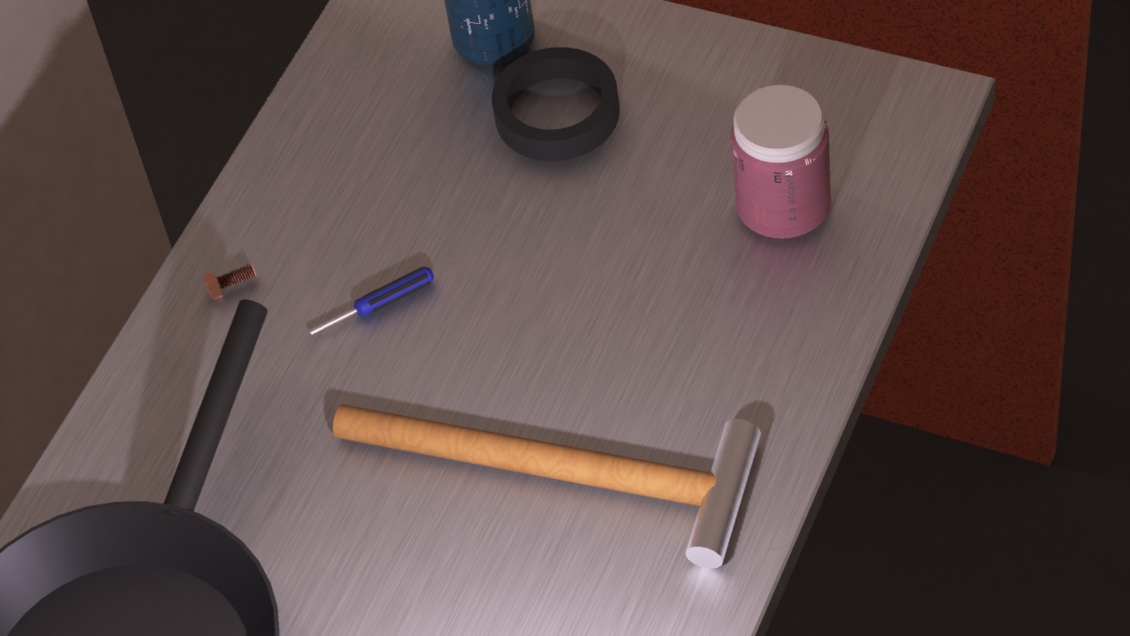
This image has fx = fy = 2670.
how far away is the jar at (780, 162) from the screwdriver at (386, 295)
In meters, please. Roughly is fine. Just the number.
0.3

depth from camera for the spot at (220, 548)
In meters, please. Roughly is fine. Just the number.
1.9

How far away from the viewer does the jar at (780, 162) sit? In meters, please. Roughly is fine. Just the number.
2.0

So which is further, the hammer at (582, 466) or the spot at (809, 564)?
spot at (809, 564)

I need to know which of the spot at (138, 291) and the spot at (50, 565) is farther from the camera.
spot at (138, 291)

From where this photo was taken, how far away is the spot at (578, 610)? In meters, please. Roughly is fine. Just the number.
1.8

